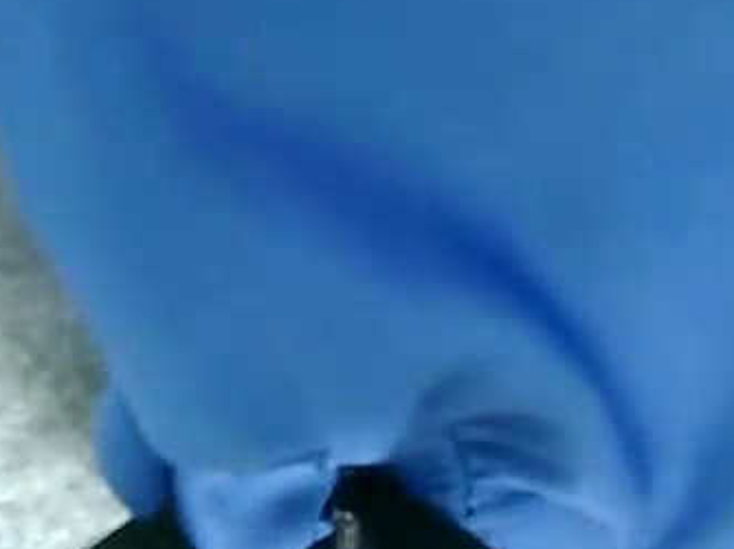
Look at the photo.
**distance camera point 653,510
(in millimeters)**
Somewhere near 130 millimeters.

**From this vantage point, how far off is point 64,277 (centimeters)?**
Approximately 8.8 centimeters.

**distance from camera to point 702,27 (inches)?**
It's roughly 3.2 inches from the lens.

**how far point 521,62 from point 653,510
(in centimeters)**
I get 7.4 centimeters.

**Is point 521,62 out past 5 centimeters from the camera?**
yes

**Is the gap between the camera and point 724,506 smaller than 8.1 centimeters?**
no

